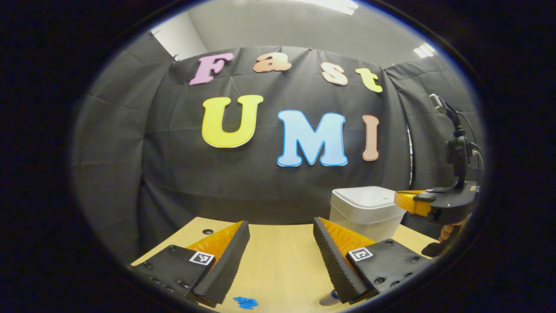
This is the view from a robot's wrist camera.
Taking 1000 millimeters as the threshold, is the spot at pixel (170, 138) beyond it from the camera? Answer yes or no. no
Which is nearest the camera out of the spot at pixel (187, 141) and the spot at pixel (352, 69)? spot at pixel (187, 141)
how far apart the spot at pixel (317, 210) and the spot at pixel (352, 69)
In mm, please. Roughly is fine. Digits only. 1332
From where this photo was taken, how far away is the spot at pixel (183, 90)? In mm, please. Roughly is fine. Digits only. 677
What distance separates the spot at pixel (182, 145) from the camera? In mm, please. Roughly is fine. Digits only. 691
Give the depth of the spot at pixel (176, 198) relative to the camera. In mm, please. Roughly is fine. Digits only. 688
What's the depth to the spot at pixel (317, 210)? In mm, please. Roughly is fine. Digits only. 784
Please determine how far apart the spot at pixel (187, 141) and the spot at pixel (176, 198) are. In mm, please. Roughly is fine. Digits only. 421
